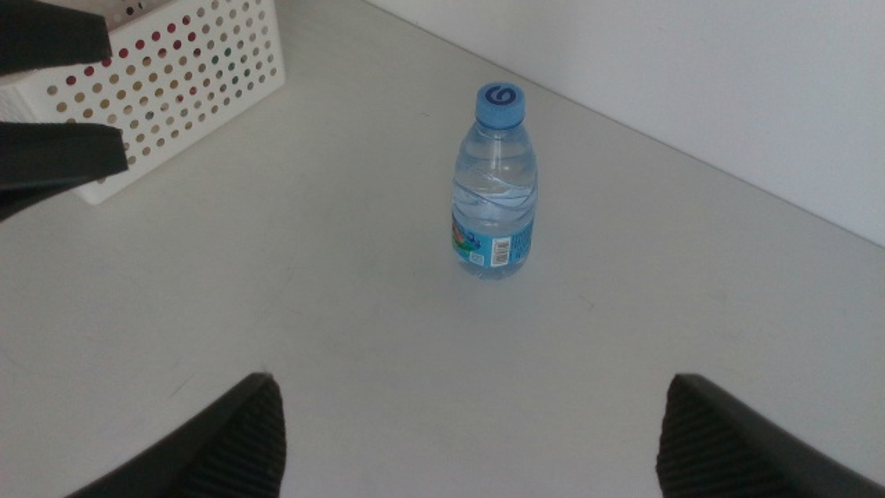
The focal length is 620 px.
What is wider in real life, the blue cap near [499, 96] or the bottle?
A. the bottle
B. the blue cap
-> A
What is the camera-frame offset (left/right, up/down, forward/back) of the label near [490, 251] relative to the blue cap near [499, 96]?
A. left 0.1 centimetres / down 10.2 centimetres / forward 6.8 centimetres
B. left 0.1 centimetres / up 10.2 centimetres / forward 6.8 centimetres
-> A
On screen, must the bottle move down or up to reach the label?
A. down
B. up
-> A
